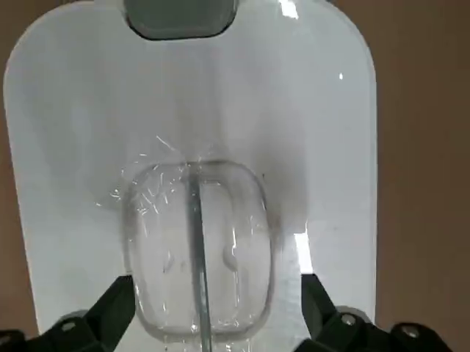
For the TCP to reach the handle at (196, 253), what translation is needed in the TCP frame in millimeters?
16 mm left, 4 mm up, 23 mm forward
